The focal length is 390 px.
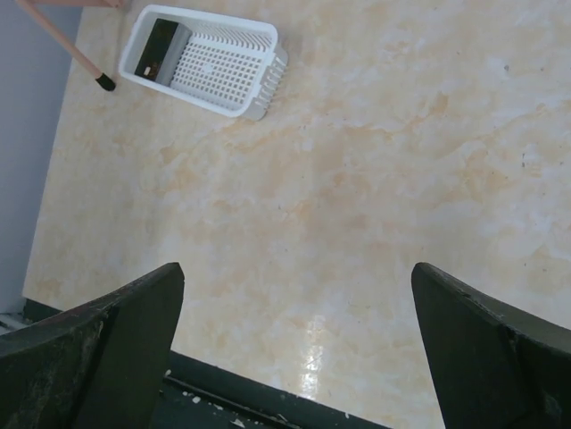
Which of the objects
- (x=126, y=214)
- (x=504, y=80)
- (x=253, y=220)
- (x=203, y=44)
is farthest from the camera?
(x=126, y=214)

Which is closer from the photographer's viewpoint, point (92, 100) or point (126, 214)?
point (126, 214)

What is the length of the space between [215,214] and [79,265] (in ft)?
0.92

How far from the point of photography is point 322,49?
1.354ft

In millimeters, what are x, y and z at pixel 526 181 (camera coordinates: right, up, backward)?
(184, 25, -282)

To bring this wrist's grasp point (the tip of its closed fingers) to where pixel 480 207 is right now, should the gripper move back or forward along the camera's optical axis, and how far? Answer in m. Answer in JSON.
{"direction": "forward", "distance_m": 0.148}

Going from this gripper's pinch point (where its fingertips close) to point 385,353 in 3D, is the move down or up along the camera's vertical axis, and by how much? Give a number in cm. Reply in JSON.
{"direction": "down", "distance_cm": 9.5}

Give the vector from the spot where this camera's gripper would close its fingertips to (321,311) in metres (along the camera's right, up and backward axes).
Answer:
(0.030, -0.069, -0.211)

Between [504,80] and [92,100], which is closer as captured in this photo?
[504,80]

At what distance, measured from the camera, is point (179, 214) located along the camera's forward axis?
0.49m

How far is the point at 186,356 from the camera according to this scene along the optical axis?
1.468 ft

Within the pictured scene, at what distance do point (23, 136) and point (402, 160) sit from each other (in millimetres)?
702

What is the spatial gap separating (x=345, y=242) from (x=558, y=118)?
0.20 metres

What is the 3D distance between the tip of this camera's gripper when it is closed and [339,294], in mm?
215

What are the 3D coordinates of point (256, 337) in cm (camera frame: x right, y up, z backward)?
(-2.9, -12.6, -39.6)

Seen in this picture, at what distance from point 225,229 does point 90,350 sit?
14.23 inches

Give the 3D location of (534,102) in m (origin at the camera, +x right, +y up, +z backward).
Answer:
(0.194, 0.087, -0.288)

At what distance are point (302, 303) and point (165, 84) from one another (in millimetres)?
359

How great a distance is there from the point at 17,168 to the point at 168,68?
1.281ft

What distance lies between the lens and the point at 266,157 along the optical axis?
0.43 m

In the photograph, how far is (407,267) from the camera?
0.32 meters

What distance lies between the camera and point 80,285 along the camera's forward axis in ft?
1.93

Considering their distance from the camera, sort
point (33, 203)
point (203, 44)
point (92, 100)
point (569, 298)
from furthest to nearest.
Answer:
point (33, 203)
point (92, 100)
point (203, 44)
point (569, 298)

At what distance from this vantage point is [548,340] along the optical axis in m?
0.07

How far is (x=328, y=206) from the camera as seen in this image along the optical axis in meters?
0.38

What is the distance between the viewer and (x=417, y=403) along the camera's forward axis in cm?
29.9

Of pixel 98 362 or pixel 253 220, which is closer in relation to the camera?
pixel 98 362
